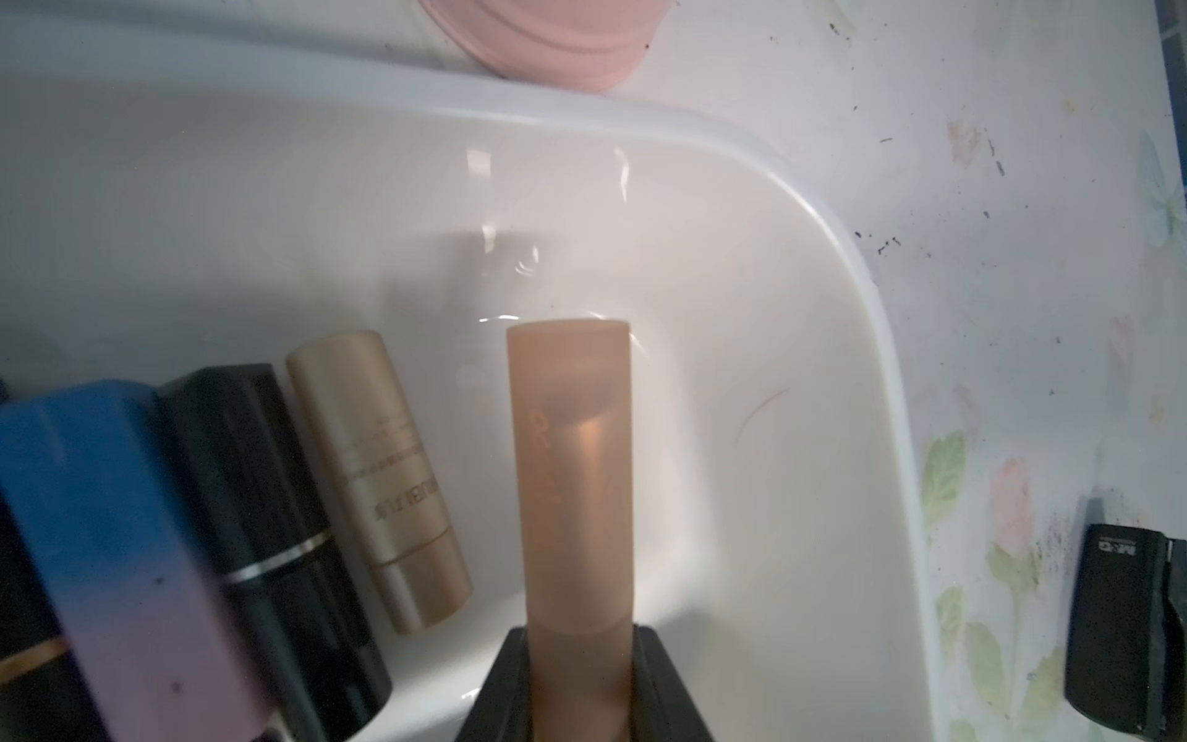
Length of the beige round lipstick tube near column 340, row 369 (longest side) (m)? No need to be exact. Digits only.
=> 0.07
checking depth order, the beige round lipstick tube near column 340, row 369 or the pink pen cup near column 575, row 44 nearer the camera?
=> beige round lipstick tube
